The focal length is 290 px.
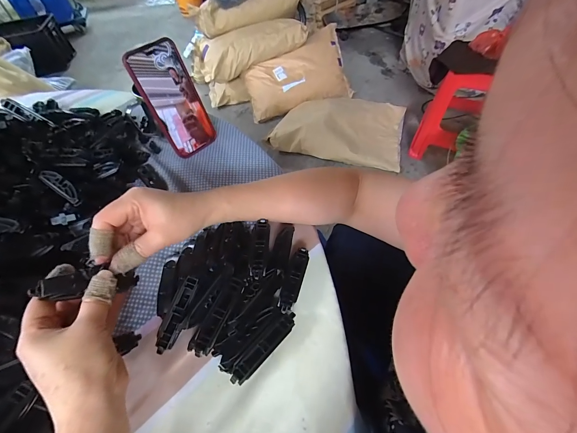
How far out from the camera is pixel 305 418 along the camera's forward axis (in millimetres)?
254

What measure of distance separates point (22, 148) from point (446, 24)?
2.146 metres

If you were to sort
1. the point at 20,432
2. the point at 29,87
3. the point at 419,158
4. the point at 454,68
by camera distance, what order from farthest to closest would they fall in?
the point at 29,87 > the point at 419,158 > the point at 454,68 > the point at 20,432

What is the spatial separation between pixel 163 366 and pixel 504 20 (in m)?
2.351

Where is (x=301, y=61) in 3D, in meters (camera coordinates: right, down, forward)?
(0.083, -0.994, 1.840)

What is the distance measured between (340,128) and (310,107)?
24.9 cm

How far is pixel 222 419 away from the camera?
255 mm

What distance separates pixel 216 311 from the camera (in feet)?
0.920

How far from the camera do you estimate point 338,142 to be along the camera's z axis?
158.2 centimetres

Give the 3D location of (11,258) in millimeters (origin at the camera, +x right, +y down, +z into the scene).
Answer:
(-289, 43, 299)

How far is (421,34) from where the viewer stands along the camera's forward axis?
1929mm

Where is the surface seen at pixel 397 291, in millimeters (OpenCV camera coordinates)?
(163, 112, 429)

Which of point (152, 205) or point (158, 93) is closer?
point (152, 205)

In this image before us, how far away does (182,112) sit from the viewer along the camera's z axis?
17.73 inches

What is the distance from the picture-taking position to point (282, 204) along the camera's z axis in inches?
13.53

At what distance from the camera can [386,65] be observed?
94.03 inches

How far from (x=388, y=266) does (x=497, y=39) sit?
134.4 cm

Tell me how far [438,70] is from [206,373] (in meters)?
1.571

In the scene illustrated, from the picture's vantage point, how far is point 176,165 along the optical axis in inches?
18.40

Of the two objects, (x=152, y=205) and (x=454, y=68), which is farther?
(x=454, y=68)

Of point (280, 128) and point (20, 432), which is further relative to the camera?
point (280, 128)

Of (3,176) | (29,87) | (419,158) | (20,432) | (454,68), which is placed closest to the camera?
(20,432)

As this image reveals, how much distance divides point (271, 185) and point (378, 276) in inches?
8.85
